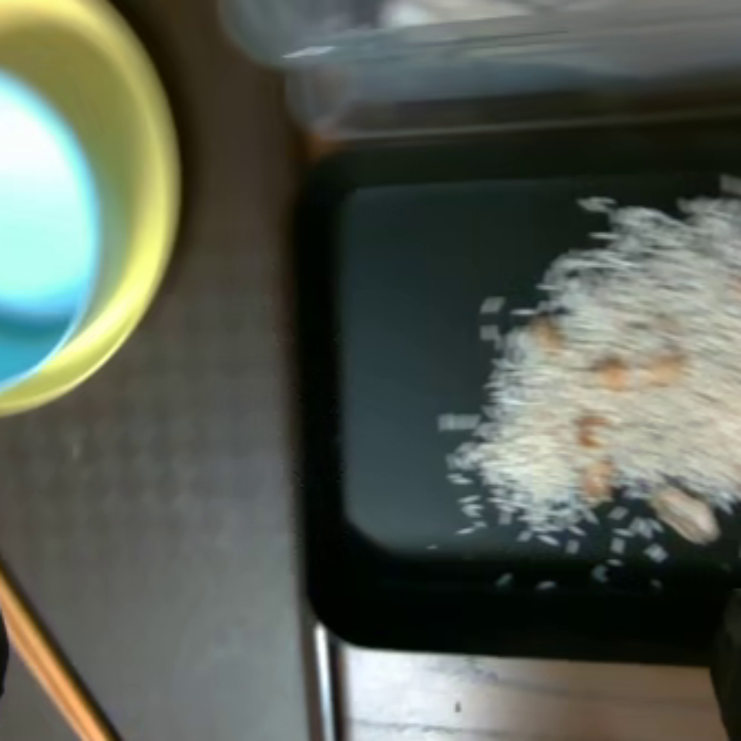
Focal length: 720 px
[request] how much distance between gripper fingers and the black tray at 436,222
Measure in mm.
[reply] 216mm
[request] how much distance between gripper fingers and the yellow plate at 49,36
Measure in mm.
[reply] 294mm
